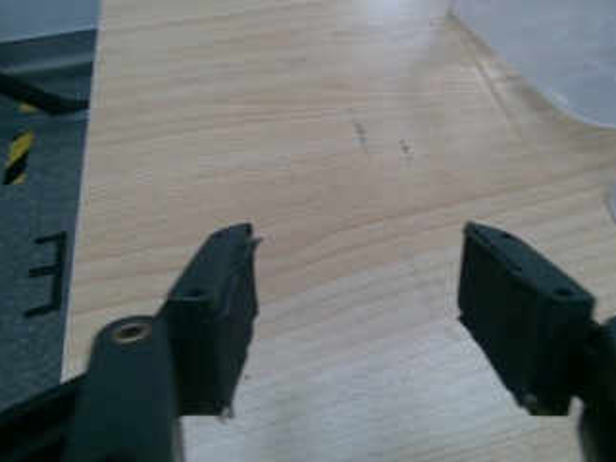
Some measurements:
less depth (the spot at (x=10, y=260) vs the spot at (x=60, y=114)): spot at (x=10, y=260)
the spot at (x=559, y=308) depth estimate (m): 0.069
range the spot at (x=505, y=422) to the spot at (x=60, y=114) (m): 1.214
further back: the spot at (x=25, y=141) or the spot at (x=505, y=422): spot at (x=25, y=141)
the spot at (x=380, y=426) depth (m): 0.142
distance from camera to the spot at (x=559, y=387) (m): 0.073
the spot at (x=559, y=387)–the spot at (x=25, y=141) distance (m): 1.225
